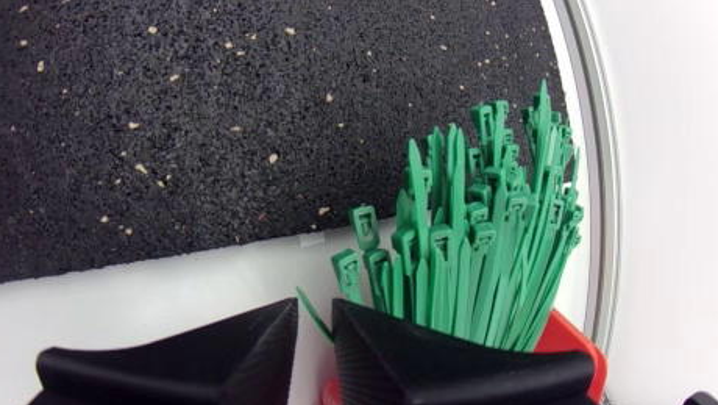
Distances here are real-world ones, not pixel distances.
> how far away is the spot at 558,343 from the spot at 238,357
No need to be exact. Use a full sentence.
The distance separating the spot at 238,357 and the spot at 558,343 is roughly 20 cm.
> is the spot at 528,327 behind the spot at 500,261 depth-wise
Yes
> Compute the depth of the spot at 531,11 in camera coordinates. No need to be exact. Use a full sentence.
Measured from the camera, the spot at 531,11 is 31 cm away.
